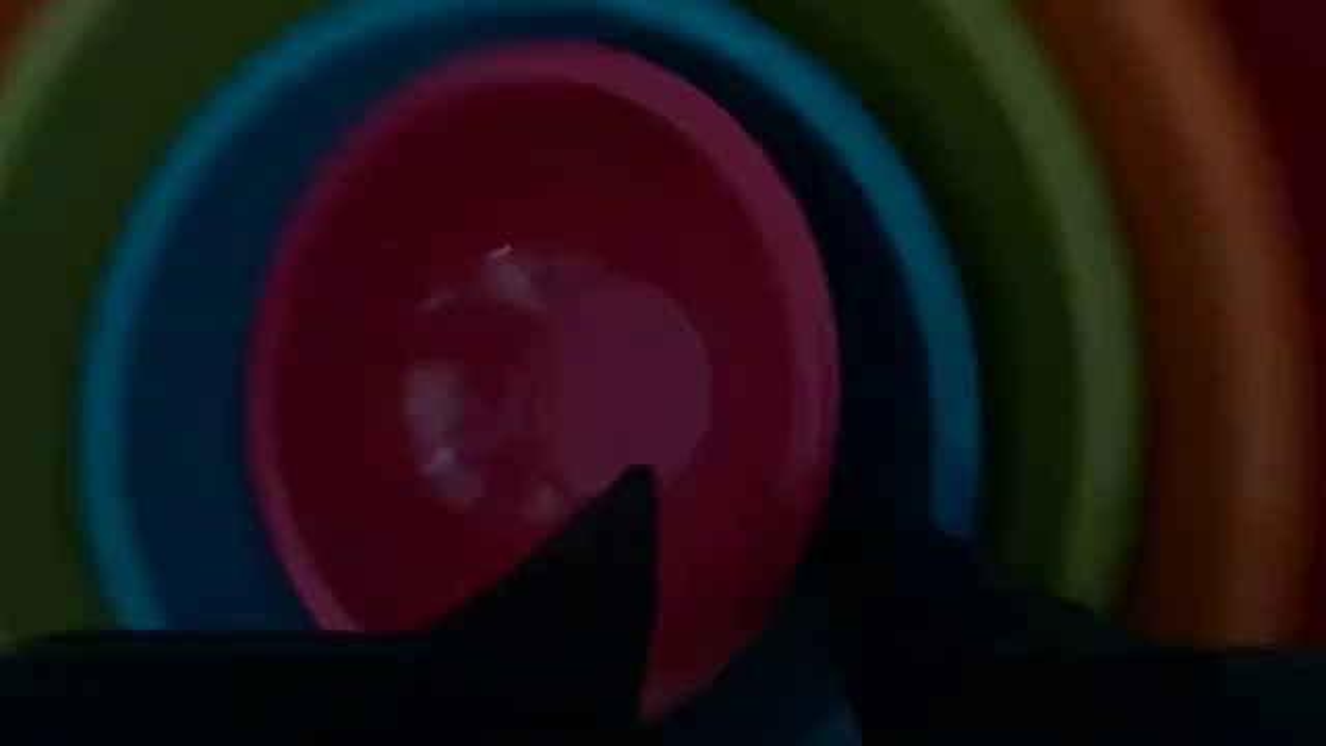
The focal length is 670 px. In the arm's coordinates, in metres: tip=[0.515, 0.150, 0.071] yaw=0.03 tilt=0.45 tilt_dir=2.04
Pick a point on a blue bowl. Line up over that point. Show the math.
Blue bowl: pixel (187, 560)
Where the gripper would land: (733, 484)
Gap right in the picture ≈ -0.102 m
Gap up in the picture ≈ -0.016 m
Picture right, in the arm's axes = (cos(yaw), sin(yaw)) = (cos(0.03), sin(0.03)) = (1.000, 0.030)
Picture up, in the arm's axes = (-sin(yaw), cos(yaw)) = (-0.030, 1.000)
Move = gap right * picture right + gap up * picture up = -0.102 * (1.000, 0.030) + (-0.016) * (-0.030, 1.000) = (-0.102, -0.019) m
Target = tip + move = (0.515, 0.150) + (-0.102, -0.019) = (0.413, 0.131) m
Length of the move = sqrt((-0.102)^2 + (-0.019)^2) = 0.104 m
Lined up already (within 0.02 m)? 0.104 >= 0.02, so no
